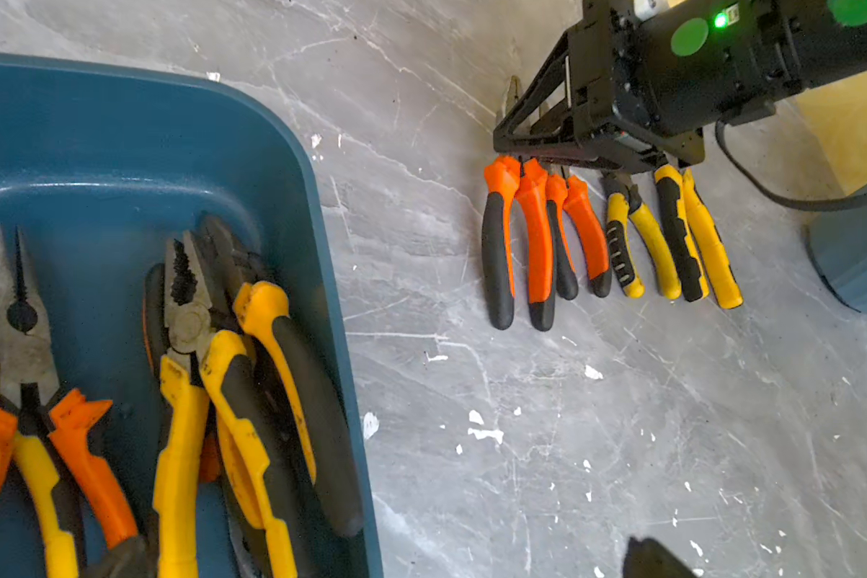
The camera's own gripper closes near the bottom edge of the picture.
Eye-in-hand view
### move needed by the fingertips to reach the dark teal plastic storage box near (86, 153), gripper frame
13.8 cm to the left, 4.0 cm up, 16.5 cm forward

